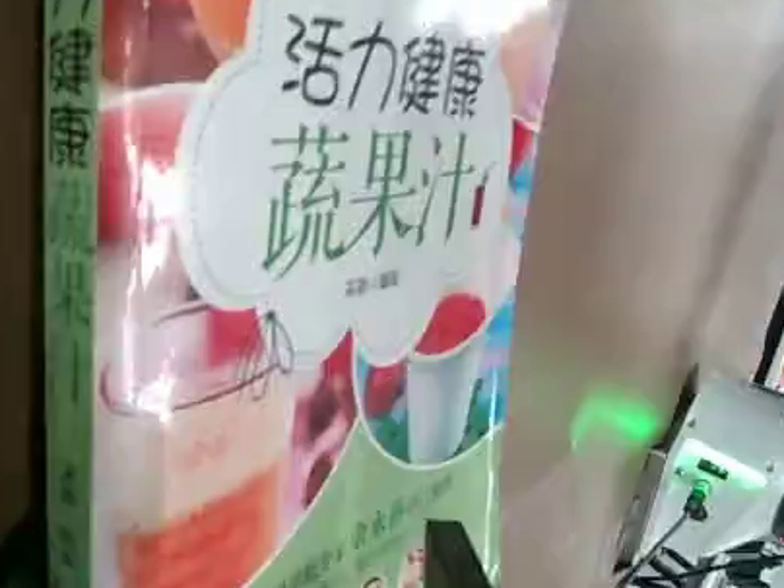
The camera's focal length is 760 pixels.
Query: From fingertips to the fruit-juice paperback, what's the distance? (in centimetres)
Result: 10.7cm.
